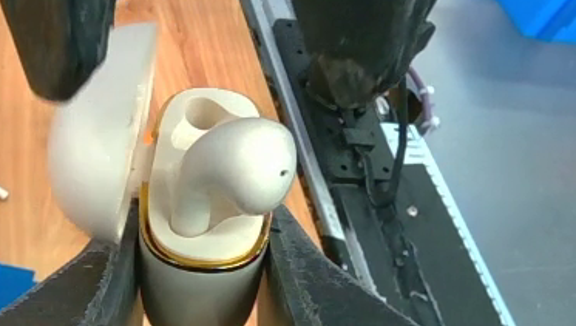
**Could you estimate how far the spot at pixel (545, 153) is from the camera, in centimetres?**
69.4

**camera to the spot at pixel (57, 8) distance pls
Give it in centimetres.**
7.0

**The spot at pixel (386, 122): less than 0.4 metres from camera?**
no

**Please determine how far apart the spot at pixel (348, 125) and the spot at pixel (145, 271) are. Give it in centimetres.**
49.4

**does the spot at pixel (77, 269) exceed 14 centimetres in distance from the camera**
no

